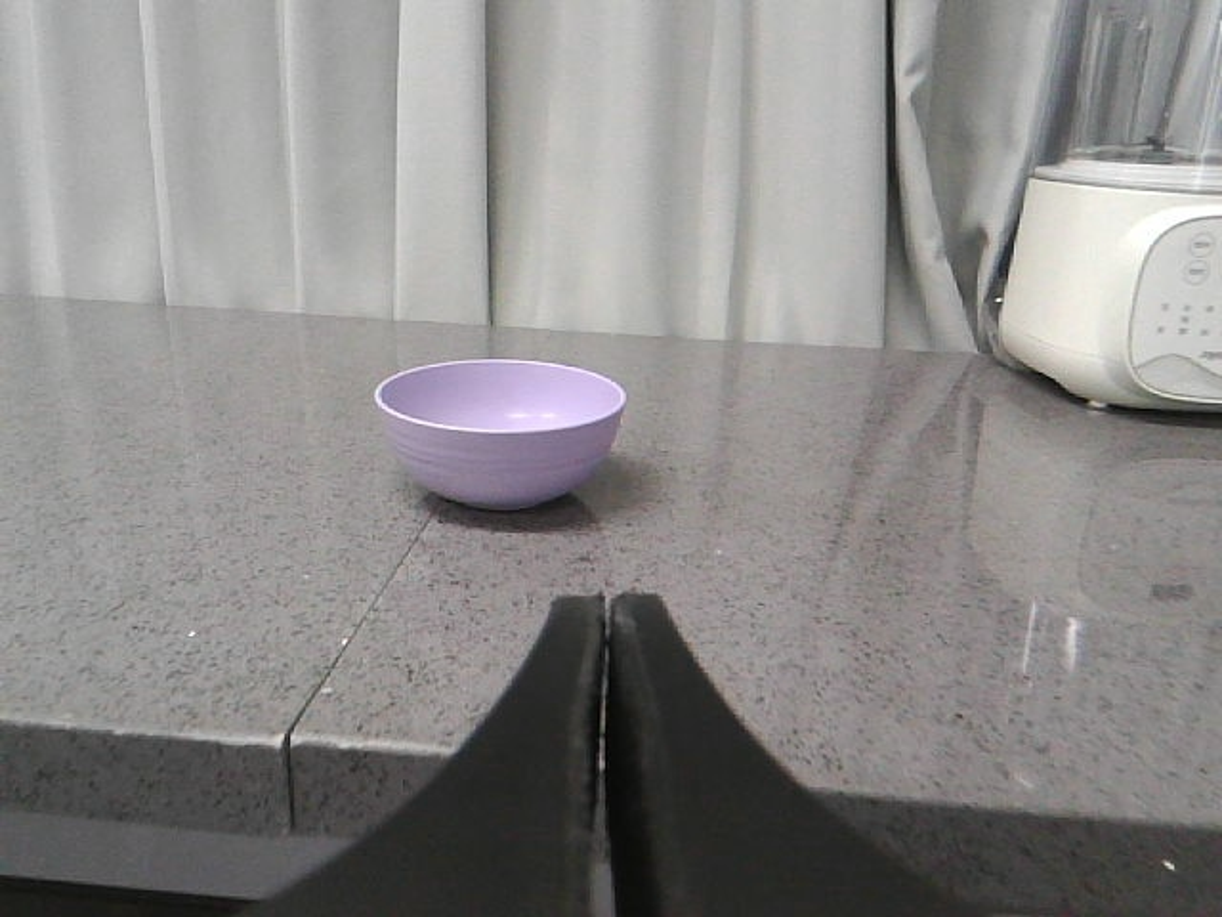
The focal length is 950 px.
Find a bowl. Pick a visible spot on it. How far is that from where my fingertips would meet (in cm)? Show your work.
Where the fingertips would meet: at (609, 665), depth: about 12.0 cm
Bowl: at (499, 434), depth: about 45.0 cm
Forward = object depth - fingertip depth = 45.0 - 12.0 = 33.0 cm
Right of the fingertips: about -5.2 cm
Down from the fingertips: about -2.7 cm
Distance = sqrt(forward^2 + right^2 + down^2) = sqrt(33.0^2 + (-5.2)^2 + (-2.7)^2) = 33.5 cm
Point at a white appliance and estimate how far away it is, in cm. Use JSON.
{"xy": [1114, 287], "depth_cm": 68.6}
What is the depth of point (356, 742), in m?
0.323
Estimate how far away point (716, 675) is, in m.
0.367
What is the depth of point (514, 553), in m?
0.459
